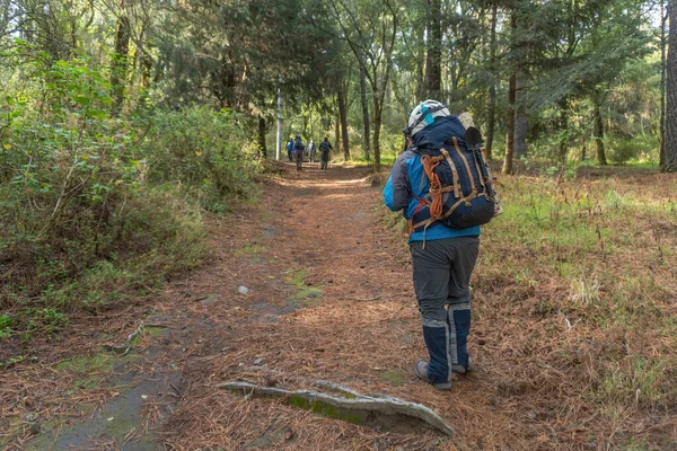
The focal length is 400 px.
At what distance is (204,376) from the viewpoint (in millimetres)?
3053

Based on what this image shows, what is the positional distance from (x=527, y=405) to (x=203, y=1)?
15.0 metres

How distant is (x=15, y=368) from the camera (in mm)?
2955

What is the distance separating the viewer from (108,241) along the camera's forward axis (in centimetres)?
462

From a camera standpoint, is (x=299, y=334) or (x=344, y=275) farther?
(x=344, y=275)

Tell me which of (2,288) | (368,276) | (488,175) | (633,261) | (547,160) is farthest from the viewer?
(547,160)

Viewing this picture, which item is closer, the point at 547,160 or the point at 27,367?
the point at 27,367

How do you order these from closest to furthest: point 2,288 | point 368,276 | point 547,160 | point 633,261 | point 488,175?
1. point 488,175
2. point 2,288
3. point 633,261
4. point 368,276
5. point 547,160

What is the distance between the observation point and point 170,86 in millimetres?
15336

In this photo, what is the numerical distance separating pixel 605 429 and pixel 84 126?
223 inches

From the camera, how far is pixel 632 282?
3.75 metres

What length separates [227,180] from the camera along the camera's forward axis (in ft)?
31.1

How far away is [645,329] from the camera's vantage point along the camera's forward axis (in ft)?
10.1

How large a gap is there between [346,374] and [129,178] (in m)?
3.74

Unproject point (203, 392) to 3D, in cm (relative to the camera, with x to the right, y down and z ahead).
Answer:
(-95, 118, 285)

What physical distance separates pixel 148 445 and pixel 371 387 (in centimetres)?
142

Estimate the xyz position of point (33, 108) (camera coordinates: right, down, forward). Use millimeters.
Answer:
(-4156, -1590, 5504)

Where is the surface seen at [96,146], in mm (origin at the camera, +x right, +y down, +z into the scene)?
(-2643, -869, 4414)

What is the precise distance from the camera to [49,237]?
414cm

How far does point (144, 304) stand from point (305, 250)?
10.7 ft

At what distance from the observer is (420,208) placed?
114 inches

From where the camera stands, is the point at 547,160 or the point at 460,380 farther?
the point at 547,160

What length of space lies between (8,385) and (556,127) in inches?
604
